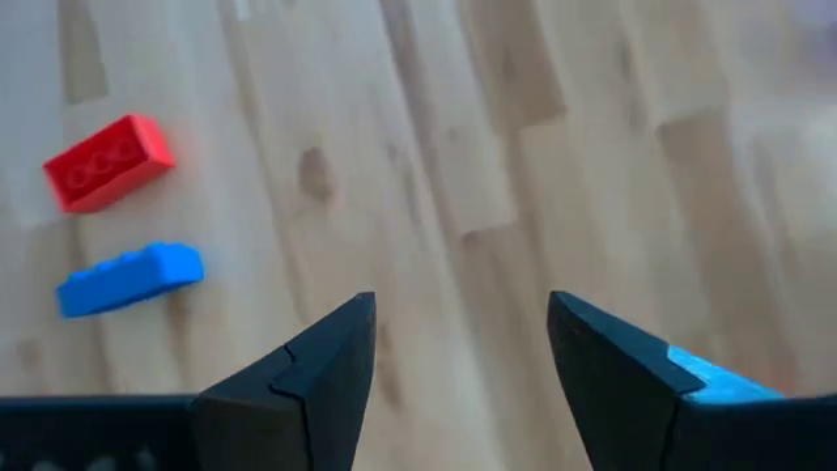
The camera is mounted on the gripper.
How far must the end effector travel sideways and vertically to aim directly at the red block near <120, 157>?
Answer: 18.7 centimeters to the left, 1.4 centimeters up
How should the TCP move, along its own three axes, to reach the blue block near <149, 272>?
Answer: 15.9 centimeters to the left, 4.1 centimeters down, 10.8 centimeters forward
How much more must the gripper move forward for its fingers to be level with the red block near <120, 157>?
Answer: 14.6 centimeters
